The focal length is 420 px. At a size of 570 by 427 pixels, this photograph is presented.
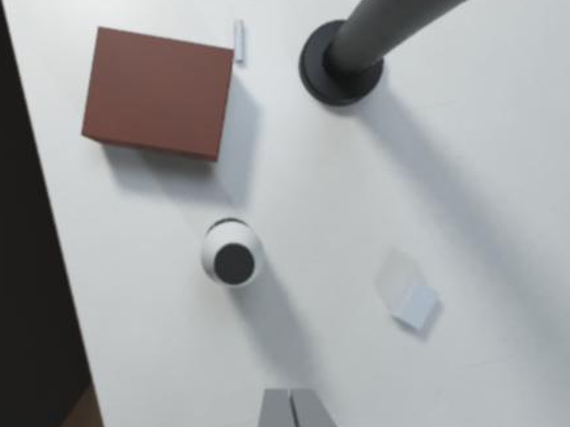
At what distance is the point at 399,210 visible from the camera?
489 millimetres

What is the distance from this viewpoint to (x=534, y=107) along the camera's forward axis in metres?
0.508

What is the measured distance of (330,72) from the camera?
438 millimetres

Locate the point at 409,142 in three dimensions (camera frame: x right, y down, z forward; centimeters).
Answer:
(13.8, -8.0, 48.8)

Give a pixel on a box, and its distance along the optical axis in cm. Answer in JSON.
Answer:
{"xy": [157, 94], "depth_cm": 38.1}

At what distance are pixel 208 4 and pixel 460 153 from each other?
32.7 cm

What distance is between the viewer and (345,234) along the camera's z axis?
18.91 inches

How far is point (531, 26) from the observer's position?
504 millimetres

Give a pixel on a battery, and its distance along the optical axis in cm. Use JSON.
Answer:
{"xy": [238, 41], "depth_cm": 44.3}

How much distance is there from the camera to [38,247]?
41.91 inches

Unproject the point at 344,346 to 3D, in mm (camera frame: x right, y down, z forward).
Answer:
(65, 149, 485)

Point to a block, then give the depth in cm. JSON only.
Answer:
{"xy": [415, 303], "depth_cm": 47.3}

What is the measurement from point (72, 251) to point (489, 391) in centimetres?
49.4

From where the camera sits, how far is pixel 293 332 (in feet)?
1.560

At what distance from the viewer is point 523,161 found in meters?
0.508

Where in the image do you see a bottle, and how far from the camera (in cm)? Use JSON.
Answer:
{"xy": [233, 255], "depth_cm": 30.1}
